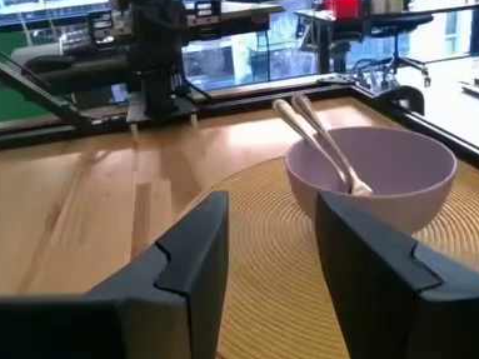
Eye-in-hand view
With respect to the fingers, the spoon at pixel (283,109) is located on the right.
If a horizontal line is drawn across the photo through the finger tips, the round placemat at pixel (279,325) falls below it.
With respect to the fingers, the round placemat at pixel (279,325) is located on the right.
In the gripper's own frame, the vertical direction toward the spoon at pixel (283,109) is down.
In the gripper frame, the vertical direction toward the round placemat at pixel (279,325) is down.
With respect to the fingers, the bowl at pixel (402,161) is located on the right.
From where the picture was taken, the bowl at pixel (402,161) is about 41 centimetres away.
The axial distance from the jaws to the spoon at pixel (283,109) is 31 centimetres.
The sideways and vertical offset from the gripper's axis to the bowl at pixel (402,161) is 15 centimetres right and 11 centimetres down.
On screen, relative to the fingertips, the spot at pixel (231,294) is lower.
